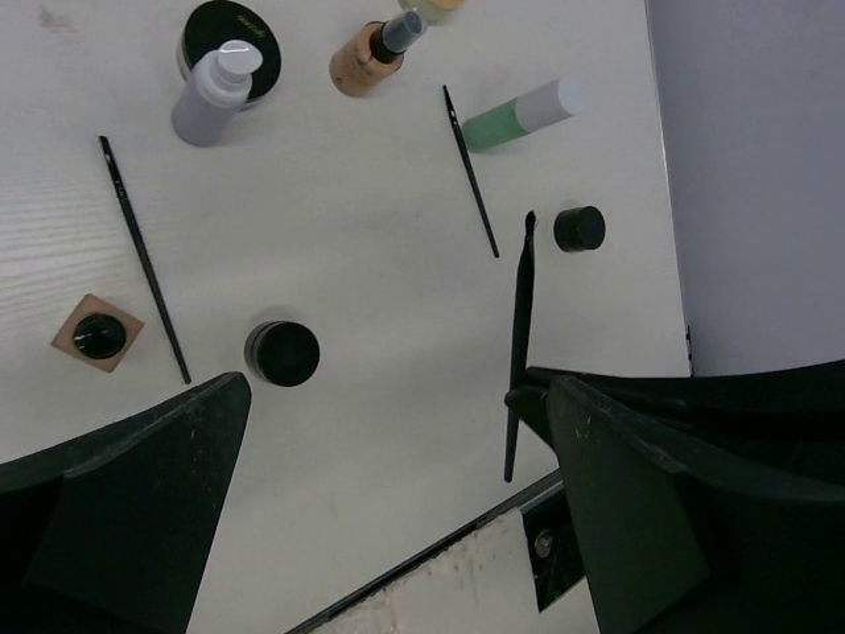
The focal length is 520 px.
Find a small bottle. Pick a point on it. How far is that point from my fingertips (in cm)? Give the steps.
Where the fingertips would meet: at (398, 384), depth ≈ 14.9 cm
Small bottle: at (218, 86), depth ≈ 27.0 cm
Ahead = object depth − fingertip depth = 27.0 − 14.9 = 12.1 cm
Right of the fingertips ≈ -9.9 cm
Down from the fingertips ≈ -14.3 cm
Straight-line distance = √(ahead² + right² + down²) = √(12.1² + (-9.9)² + (-14.3)²) = 21.2 cm
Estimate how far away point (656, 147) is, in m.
0.63
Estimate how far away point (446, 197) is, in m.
0.46
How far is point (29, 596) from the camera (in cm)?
6.8
